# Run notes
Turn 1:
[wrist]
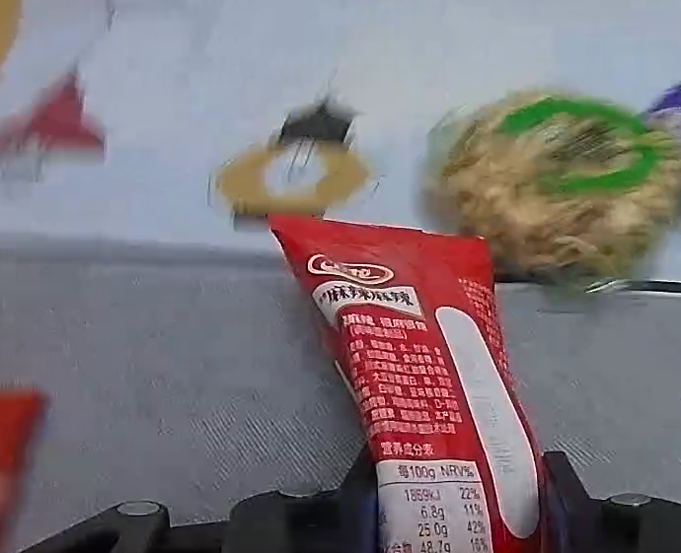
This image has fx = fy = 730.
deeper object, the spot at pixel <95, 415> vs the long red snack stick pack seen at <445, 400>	The spot at pixel <95, 415>.
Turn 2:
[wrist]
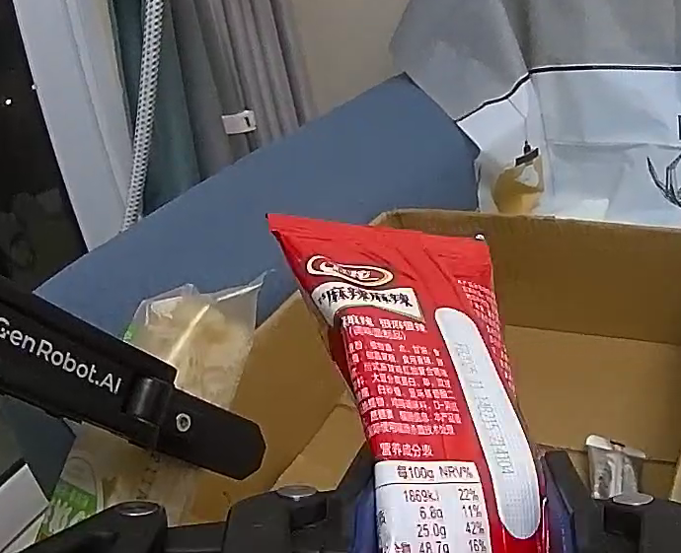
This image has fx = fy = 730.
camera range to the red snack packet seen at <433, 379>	14.3 centimetres.
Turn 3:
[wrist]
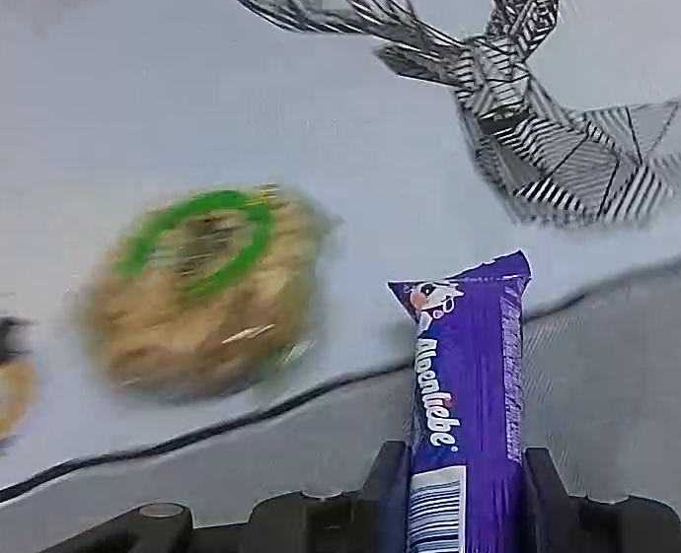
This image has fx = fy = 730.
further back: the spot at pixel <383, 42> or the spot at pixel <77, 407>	The spot at pixel <383, 42>.
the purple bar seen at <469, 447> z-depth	12.7 centimetres.
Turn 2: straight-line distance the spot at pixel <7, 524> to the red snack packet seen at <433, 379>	125.1 centimetres.
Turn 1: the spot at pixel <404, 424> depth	13.0 centimetres.
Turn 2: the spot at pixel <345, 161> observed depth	68.6 centimetres.
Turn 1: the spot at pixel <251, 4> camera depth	33.9 centimetres.
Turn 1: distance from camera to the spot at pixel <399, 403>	13.4 centimetres.
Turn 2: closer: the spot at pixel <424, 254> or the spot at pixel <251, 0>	The spot at pixel <424, 254>.
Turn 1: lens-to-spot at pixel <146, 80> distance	33.9 centimetres.
